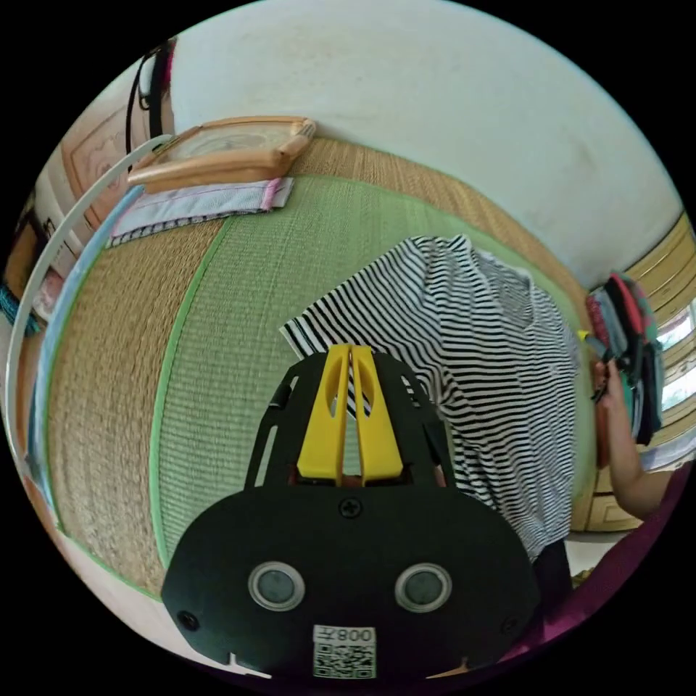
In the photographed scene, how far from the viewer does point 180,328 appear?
0.753ft

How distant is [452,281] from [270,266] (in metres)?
0.336

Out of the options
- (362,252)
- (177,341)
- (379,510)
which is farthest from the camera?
(362,252)

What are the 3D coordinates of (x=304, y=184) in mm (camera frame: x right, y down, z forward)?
(-106, -392, 364)

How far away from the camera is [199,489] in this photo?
18.3 cm

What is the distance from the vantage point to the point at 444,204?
19.00 inches

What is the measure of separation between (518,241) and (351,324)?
0.858m

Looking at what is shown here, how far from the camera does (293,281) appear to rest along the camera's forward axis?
0.956 feet

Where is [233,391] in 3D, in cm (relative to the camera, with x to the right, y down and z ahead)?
(-14.9, 4.5, 23.2)

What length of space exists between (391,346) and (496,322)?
0.278 metres

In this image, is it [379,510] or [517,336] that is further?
[517,336]

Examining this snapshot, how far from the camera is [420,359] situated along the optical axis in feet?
0.971

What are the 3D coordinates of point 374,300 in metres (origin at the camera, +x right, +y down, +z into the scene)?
(0.037, -0.087, 0.314)

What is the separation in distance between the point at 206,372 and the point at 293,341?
125 millimetres

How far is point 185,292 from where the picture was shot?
244 mm

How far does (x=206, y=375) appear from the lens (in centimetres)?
22.7

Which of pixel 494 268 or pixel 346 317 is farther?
pixel 494 268

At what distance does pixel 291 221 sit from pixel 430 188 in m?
0.498

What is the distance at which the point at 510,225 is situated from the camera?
0.622 metres

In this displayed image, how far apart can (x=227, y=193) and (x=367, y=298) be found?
353 mm

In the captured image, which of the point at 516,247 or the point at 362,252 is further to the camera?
the point at 516,247

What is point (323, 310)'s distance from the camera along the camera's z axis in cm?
28.9

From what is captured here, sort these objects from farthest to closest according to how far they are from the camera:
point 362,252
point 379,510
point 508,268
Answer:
point 508,268 > point 362,252 > point 379,510
